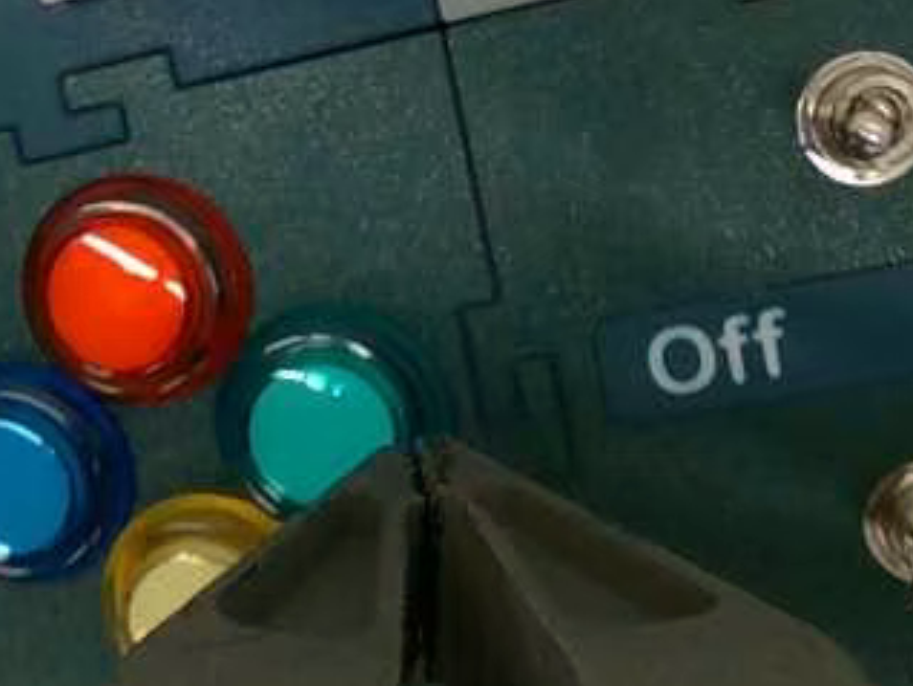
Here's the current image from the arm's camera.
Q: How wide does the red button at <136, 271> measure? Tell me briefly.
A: Looks like 3.1 cm.
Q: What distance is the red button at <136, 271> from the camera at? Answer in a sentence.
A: I'd say 16.4 cm.
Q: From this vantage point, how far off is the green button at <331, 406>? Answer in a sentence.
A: I'd say 16.2 cm.
